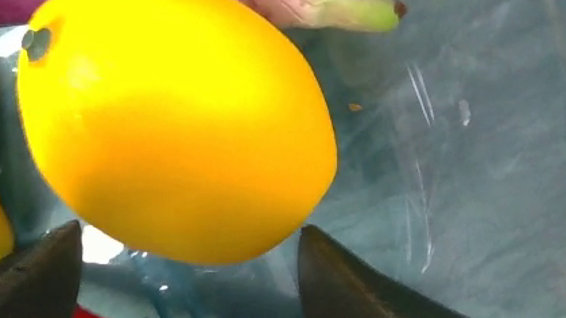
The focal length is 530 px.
Is the yellow fruit located at 175,119 under 2.1 inches wide?
(1) No
(2) Yes
Answer:
(1)
Which way sideways should the yellow fruit located at 175,119 move so that it sits halfway across the photo horizontally?
(1) right
(2) left
Answer:
(1)
